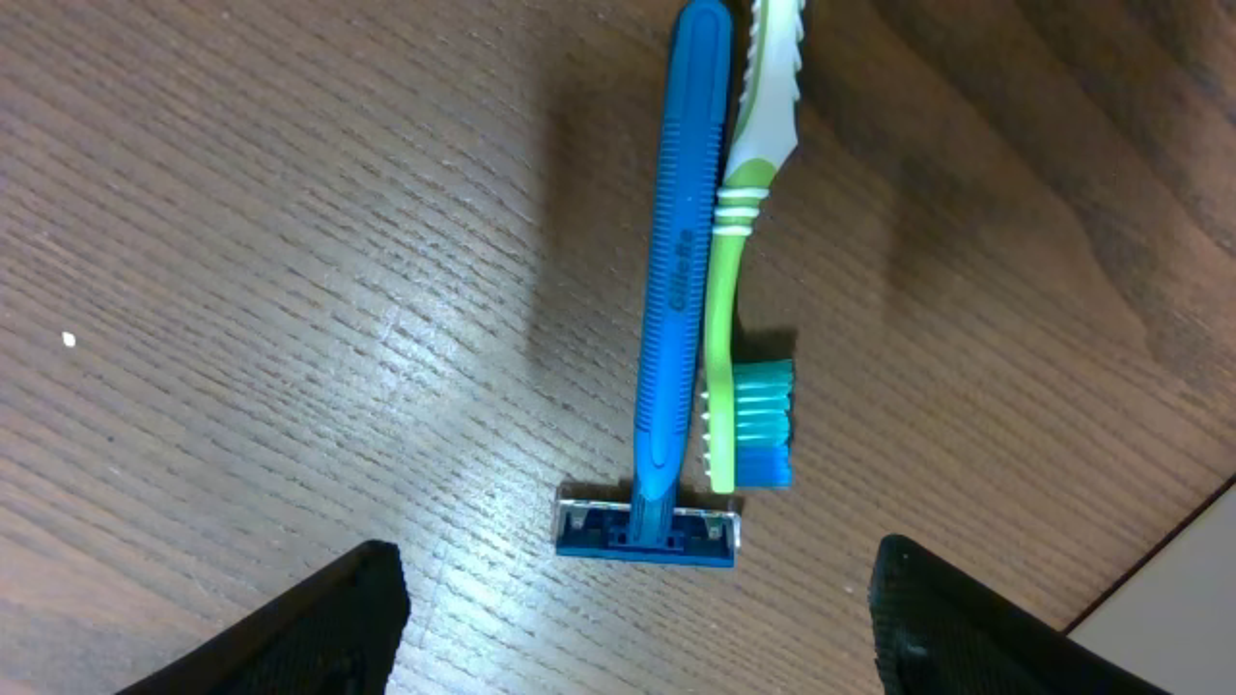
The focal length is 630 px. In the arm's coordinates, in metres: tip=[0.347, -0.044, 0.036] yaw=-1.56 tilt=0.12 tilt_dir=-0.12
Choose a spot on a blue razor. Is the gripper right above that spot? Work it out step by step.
Blue razor: pixel (642, 531)
Going straight down, the gripper lands at: (616, 429)
Offset right in the picture ≈ 0.005 m
Offset up in the picture ≈ -0.017 m
Picture right, in the arm's axes = (cos(yaw), sin(yaw)) = (cos(-1.56), sin(-1.56)) = (0.011, -1.000)
Picture up, in the arm's axes = (-sin(yaw), cos(yaw)) = (1.000, 0.011)
Move = offset right · picture right + offset up · picture up = 0.005 · (0.011, -1.000) + (-0.017) · (1.000, 0.011) = (-0.017, -0.005) m
Target = tip + move = (0.347, -0.044) + (-0.017, -0.005) = (0.330, -0.049) m
Distance to move = √((-0.017)² + (-0.005)²) = 0.018 m
Lined up (within 0.02 m)? 0.018 < 0.02, so yes
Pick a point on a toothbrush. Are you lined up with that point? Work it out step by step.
Toothbrush: pixel (748, 387)
Going straight down, the gripper lands at: (616, 429)
Offset right in the picture ≈ 0.026 m
Offset up in the picture ≈ 0.015 m
Picture right, in the arm's axes = (cos(yaw), sin(yaw)) = (cos(-1.56), sin(-1.56)) = (0.011, -1.000)
Picture up, in the arm's axes = (-sin(yaw), cos(yaw)) = (1.000, 0.011)
Move = offset right · picture right + offset up · picture up = 0.026 · (0.011, -1.000) + 0.015 · (1.000, 0.011) = (0.015, -0.026) m
Target = tip + move = (0.347, -0.044) + (0.015, -0.026) = (0.362, -0.070) m
Distance to move = √(0.015² + (-0.026)²) = 0.030 m
Lined up (within 0.02 m)? 0.030 ≥ 0.02, so no
